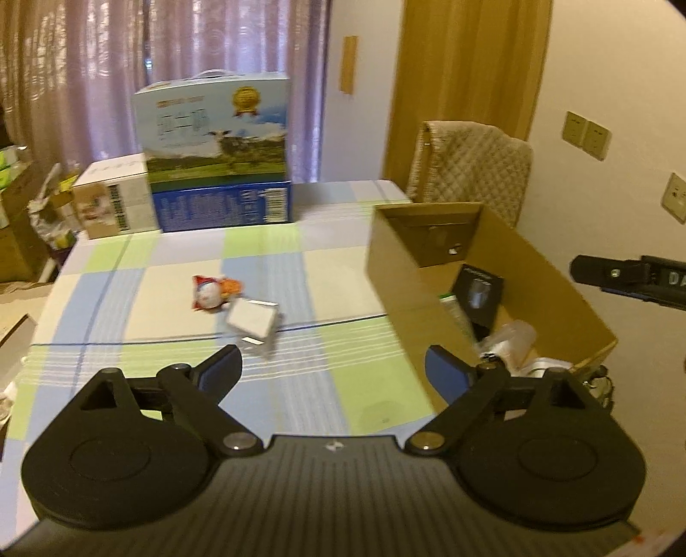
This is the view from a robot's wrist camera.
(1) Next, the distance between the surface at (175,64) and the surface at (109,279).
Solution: 123.3 cm
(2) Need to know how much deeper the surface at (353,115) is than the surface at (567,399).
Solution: 95.8 cm
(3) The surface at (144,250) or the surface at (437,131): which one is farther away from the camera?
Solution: the surface at (437,131)
